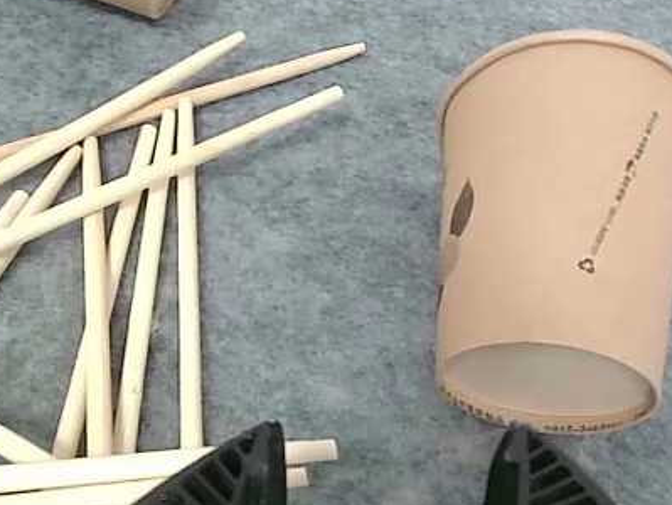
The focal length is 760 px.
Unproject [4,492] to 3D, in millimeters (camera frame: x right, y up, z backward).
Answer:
(-73, -53, -166)

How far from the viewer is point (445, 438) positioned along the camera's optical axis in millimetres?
195

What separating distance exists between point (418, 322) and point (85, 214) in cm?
9.9

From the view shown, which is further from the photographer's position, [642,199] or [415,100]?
[415,100]

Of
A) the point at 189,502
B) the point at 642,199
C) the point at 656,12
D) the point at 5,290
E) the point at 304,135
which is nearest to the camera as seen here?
the point at 189,502

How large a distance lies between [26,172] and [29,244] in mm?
28

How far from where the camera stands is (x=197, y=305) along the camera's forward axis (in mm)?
204

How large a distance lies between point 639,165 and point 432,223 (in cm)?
7.2

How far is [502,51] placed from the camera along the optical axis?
0.192 meters

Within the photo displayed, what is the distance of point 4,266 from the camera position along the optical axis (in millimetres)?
206

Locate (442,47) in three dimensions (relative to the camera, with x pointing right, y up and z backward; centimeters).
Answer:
(3.8, 7.3, -27.8)

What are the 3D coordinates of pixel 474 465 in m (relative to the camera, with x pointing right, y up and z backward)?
(0.036, -0.055, -0.192)

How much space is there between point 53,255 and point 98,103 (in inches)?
2.32

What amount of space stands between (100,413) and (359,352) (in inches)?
2.71

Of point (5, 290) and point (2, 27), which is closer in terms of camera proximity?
point (5, 290)

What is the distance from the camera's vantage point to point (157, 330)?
0.201 meters

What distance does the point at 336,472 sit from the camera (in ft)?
0.611

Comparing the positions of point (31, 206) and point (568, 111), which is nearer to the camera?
point (568, 111)

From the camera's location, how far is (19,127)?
23.7 centimetres

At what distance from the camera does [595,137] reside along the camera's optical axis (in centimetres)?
17.5

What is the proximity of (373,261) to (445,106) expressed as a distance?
0.048 m

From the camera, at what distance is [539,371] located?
0.561 ft

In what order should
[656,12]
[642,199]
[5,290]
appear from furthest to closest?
[656,12] > [5,290] > [642,199]
